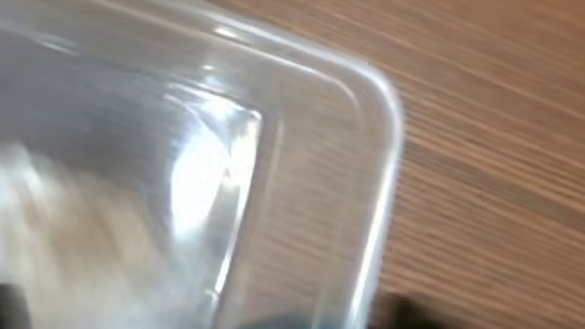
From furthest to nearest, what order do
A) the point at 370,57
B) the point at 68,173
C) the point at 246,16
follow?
the point at 370,57 → the point at 246,16 → the point at 68,173

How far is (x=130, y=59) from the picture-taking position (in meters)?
0.243

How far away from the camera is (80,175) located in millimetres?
240

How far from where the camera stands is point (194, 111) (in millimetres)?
254

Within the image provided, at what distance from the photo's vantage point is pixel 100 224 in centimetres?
24.5

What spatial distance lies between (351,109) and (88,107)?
122 millimetres

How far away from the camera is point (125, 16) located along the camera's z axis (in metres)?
0.241

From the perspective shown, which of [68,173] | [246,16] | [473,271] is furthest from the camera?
[473,271]

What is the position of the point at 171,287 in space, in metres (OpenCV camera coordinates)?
(-0.054, 0.054, 0.257)

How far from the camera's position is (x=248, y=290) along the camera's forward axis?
0.268 metres

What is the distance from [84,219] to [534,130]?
0.225m

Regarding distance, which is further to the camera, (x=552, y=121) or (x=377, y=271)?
(x=552, y=121)

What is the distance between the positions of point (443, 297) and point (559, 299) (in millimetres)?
65

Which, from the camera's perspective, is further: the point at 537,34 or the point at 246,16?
the point at 537,34

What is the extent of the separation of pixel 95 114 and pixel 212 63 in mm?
57

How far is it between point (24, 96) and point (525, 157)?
244mm

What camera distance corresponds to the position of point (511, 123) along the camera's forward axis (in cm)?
30.8

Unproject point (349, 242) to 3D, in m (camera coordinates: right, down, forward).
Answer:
(0.025, 0.036, 0.285)

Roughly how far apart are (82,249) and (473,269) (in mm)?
190

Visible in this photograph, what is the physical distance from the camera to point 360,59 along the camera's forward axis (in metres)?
0.279

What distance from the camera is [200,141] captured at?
255 mm

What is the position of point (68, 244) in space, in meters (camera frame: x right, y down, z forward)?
(-0.096, 0.035, 0.241)

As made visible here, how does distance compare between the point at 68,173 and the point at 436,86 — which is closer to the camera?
the point at 68,173
